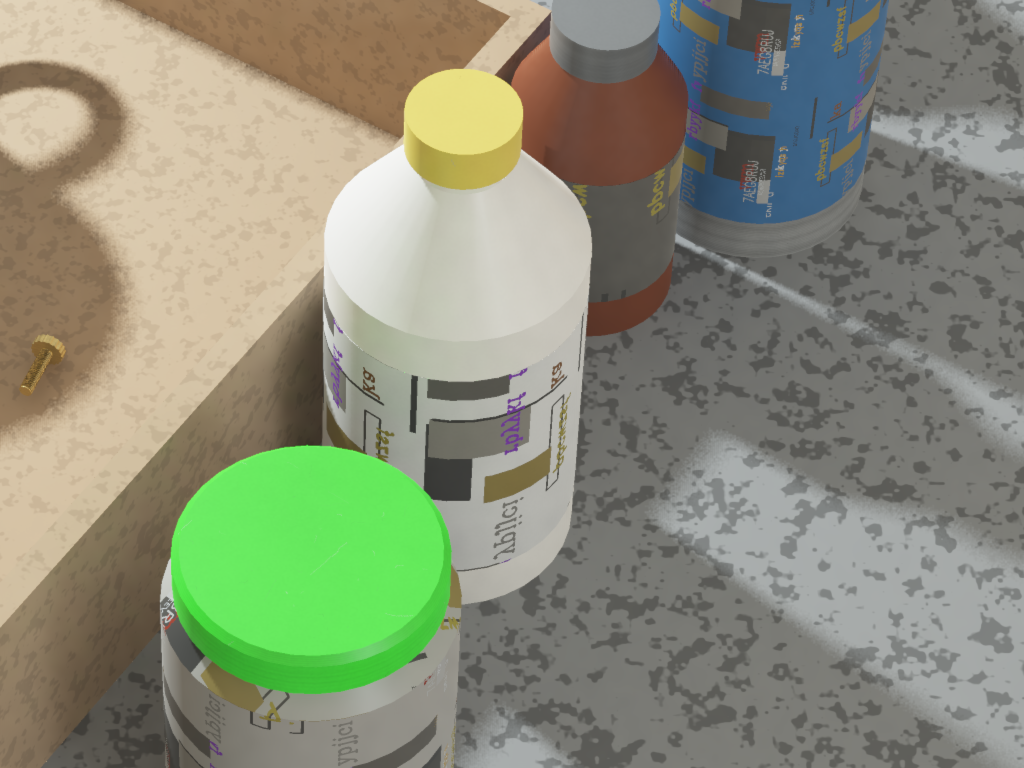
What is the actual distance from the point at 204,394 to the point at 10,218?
15.8 centimetres

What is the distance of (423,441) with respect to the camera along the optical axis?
1193 mm

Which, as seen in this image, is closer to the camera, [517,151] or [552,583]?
[517,151]

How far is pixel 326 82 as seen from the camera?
1.357m

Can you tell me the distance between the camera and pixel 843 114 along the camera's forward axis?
4.258 ft

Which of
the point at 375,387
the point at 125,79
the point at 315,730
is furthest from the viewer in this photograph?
the point at 125,79

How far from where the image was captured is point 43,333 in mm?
1300

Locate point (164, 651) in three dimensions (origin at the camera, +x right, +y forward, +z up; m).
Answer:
(-0.087, 1.133, -0.067)

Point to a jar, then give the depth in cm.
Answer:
(310,618), 110.3 cm

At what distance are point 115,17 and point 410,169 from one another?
0.824 feet

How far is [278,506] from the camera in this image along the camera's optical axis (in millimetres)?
1125

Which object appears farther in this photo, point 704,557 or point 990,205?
point 990,205

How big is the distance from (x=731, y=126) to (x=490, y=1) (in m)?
0.077

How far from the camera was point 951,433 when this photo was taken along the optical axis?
1.293 m

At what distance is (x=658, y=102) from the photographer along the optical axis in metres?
1.256

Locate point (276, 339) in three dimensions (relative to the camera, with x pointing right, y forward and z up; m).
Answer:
(-0.063, 1.218, 0.012)

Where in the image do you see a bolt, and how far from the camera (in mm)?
(44, 356), 1286 mm

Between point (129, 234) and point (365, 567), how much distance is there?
0.242 metres

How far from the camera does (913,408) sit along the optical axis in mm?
1298
